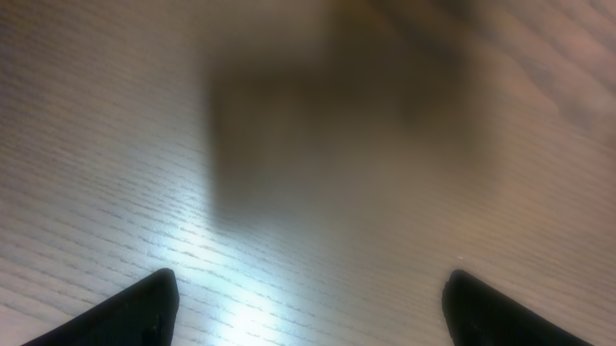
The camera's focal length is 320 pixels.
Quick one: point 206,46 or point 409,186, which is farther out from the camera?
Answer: Point 409,186
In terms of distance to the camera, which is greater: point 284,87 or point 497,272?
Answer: Point 497,272
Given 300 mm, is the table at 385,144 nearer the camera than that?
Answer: Yes
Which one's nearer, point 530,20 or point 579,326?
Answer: Point 530,20
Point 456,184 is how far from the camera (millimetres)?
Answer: 158 mm
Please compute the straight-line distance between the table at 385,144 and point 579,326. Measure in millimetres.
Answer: 158 mm
